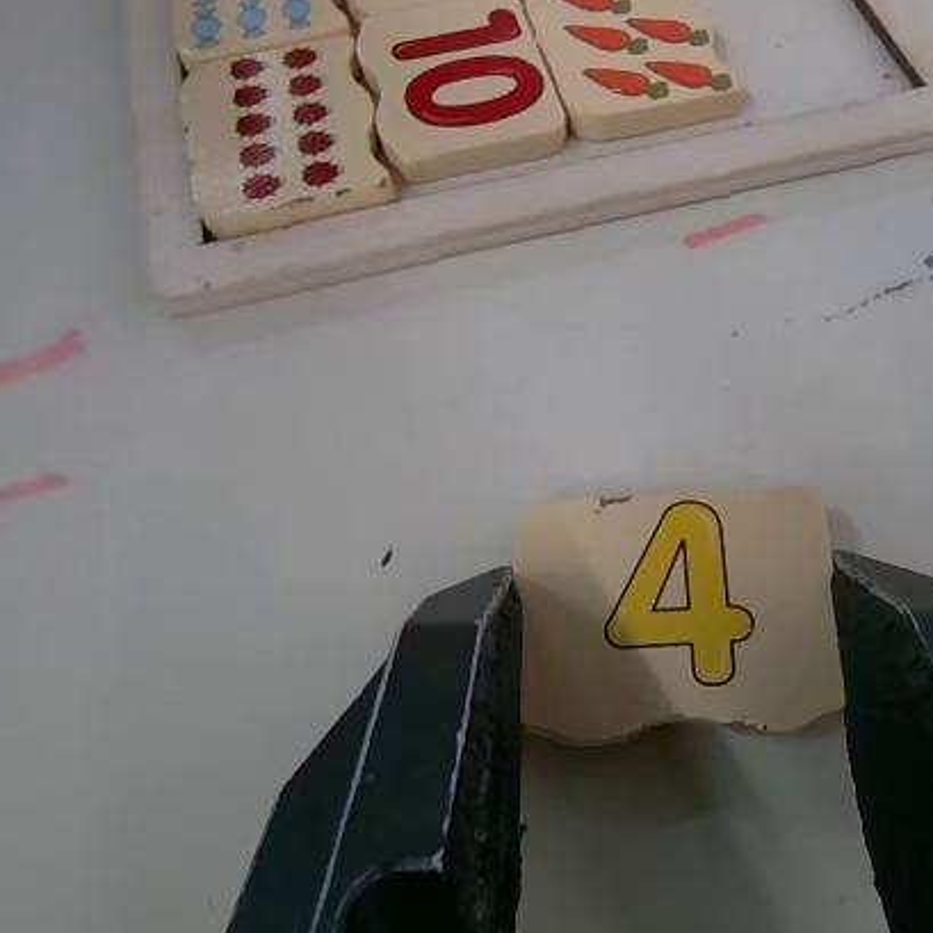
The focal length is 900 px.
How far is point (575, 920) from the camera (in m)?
0.089
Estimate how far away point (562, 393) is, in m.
0.118
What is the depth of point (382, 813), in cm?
6.2
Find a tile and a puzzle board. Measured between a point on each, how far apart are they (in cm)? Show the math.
Tile: at (277, 119), depth ≈ 13.5 cm
Puzzle board: at (849, 74), depth ≈ 14.4 cm
Gap in the image plane ≈ 9.1 cm
Depth gap = 14.4 − 13.5 = 0.9 cm
Distance = √(gap in the image plane² + depth gap²) = √(9.1² + 0.9²) = 9.1 cm
